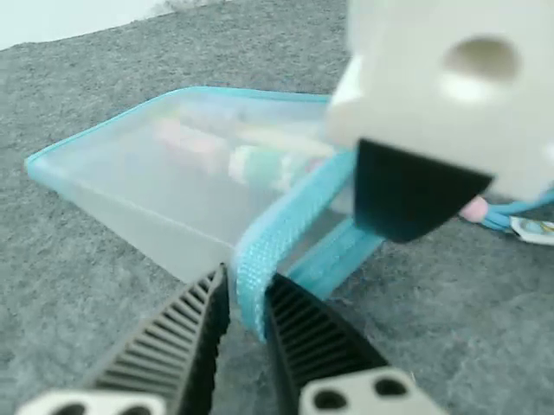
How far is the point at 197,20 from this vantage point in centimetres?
39.8

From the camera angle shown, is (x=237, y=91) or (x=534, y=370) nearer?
(x=534, y=370)

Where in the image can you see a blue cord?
[517,208]

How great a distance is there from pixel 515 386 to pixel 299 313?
13.7 centimetres

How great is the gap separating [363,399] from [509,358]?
14.8 cm

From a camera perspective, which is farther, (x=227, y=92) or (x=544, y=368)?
(x=227, y=92)

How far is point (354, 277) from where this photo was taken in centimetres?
20.0

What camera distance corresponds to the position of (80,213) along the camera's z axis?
0.723ft

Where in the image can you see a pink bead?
[475, 208]

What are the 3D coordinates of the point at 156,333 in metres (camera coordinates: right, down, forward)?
(-0.023, 0.025, 0.077)

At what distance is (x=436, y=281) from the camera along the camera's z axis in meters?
0.196

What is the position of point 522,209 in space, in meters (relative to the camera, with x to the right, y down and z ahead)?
(0.137, 0.001, 0.217)

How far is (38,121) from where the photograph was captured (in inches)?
11.85

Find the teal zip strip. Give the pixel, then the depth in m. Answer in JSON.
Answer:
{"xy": [277, 238], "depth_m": 0.093}

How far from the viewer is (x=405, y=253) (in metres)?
0.206

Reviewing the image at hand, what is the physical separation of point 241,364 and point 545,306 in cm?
14.5

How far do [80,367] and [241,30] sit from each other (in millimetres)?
320

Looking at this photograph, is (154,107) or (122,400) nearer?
(122,400)

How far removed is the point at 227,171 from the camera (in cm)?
19.8

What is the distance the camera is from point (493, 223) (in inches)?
8.34
